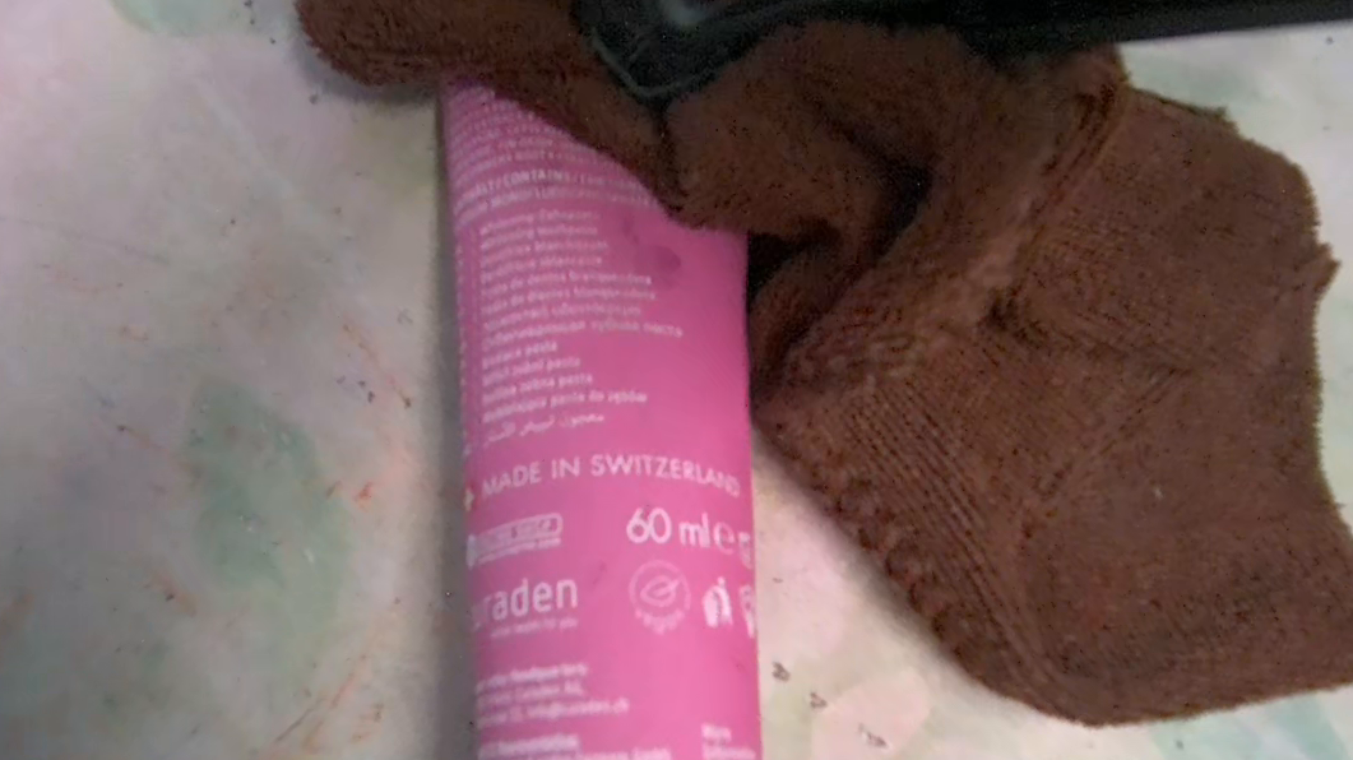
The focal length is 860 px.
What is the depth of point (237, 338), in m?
0.111
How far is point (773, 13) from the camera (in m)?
0.089
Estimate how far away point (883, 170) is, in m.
0.096
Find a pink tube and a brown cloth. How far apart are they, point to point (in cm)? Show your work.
Pink tube: pixel (596, 293), depth: about 9.5 cm
Brown cloth: pixel (1037, 262), depth: about 10.9 cm
Gap in the image plane: about 5.6 cm
Depth gap = 10.9 - 9.5 = 1.4 cm
Distance = sqrt(gap in the image plane^2 + depth gap^2) = sqrt(5.6^2 + 1.4^2) = 5.8 cm
